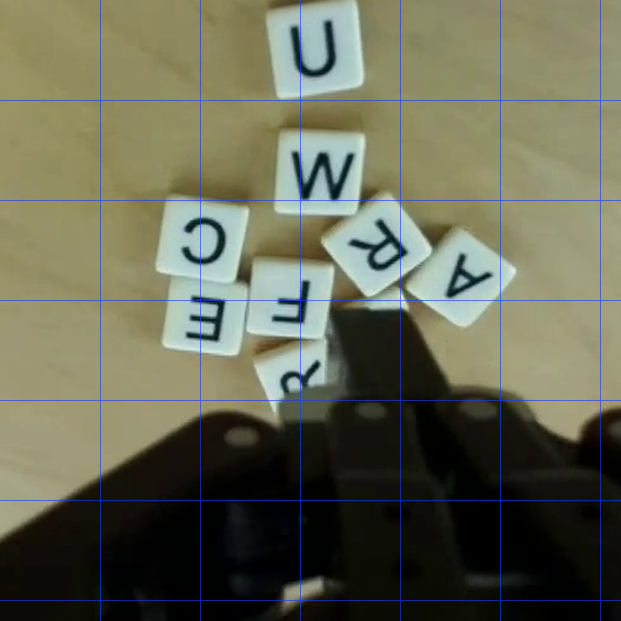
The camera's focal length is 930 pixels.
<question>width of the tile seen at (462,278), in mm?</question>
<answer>19 mm</answer>
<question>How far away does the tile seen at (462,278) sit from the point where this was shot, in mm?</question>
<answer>213 mm</answer>
